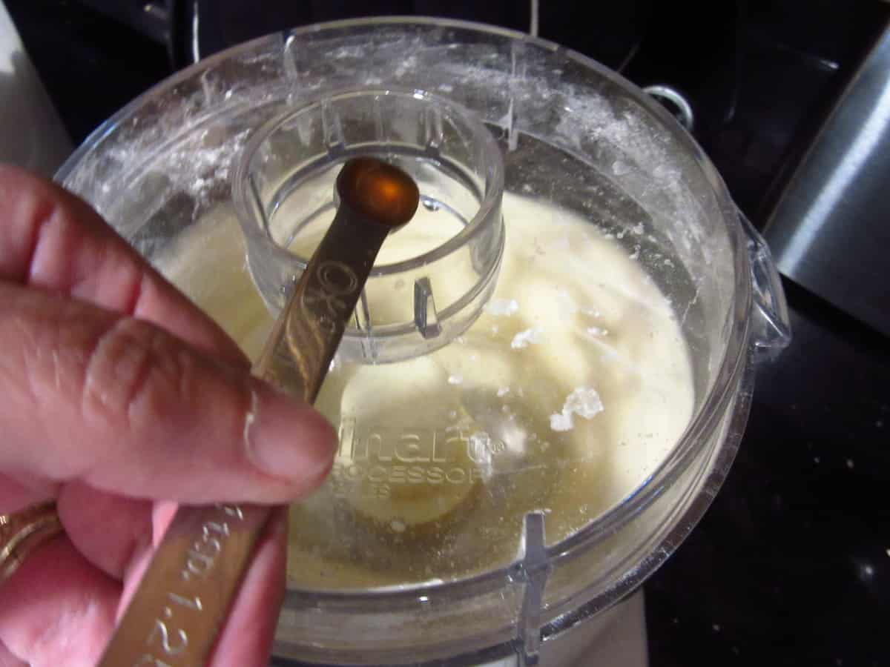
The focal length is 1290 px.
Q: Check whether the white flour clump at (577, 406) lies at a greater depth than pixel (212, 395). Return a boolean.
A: true
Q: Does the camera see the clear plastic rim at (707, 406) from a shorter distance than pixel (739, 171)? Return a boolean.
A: true
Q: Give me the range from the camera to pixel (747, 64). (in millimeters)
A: about 539mm
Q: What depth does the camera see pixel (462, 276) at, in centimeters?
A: about 39.0cm
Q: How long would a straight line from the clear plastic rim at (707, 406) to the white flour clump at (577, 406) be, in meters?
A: about 0.066m
